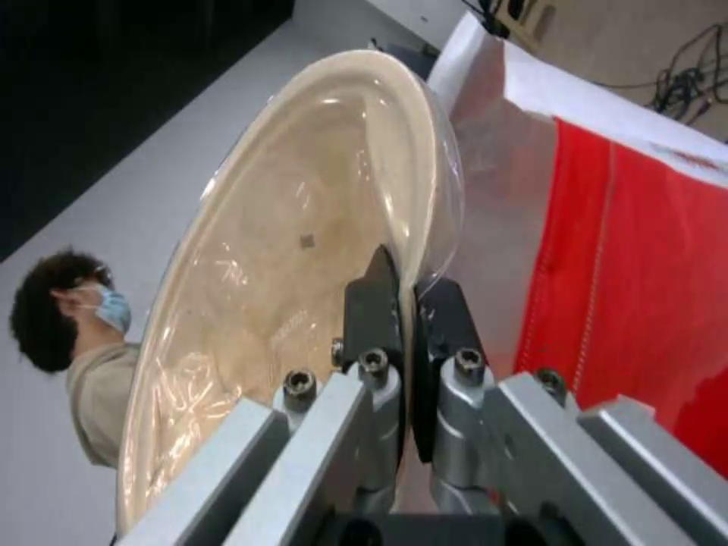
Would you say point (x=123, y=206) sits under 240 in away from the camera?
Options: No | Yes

Yes

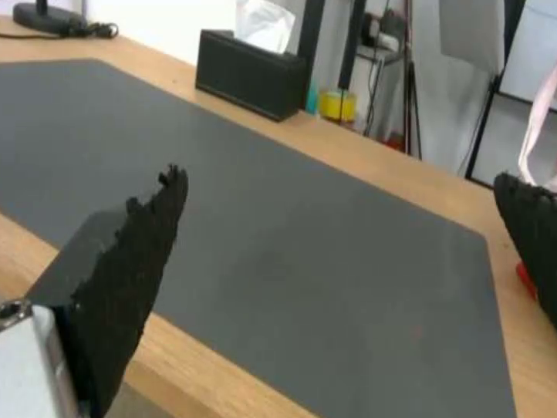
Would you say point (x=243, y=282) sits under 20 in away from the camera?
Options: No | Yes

Yes

